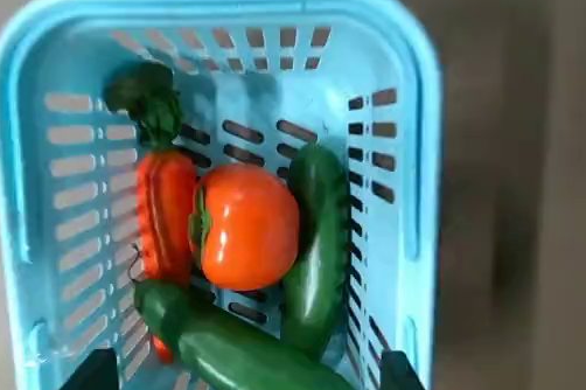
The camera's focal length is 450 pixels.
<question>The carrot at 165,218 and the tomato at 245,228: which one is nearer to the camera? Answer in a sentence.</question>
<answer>Weighing the carrot at 165,218 against the tomato at 245,228 for camera distance, the nearer is the tomato.</answer>
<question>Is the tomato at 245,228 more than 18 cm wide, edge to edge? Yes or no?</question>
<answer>no</answer>
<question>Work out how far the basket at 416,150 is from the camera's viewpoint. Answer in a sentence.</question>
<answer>In this image, the depth of the basket at 416,150 is roughly 19.7 cm.</answer>
